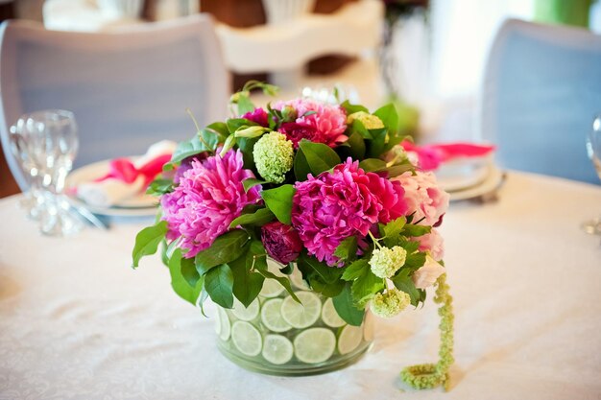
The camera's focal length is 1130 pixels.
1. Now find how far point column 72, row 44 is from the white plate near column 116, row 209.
Estimated: 59 cm.
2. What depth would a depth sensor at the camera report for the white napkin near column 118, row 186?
It's roughly 178 cm from the lens.
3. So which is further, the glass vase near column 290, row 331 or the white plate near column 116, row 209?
It's the white plate.
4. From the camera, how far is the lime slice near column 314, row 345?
Around 138 cm.
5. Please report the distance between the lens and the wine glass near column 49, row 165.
Approximately 177 cm.
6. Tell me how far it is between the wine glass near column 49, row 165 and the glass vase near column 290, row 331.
~59 cm
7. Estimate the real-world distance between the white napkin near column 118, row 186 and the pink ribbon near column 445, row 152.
~53 cm
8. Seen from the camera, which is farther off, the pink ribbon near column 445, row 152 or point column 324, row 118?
Farther: the pink ribbon near column 445, row 152
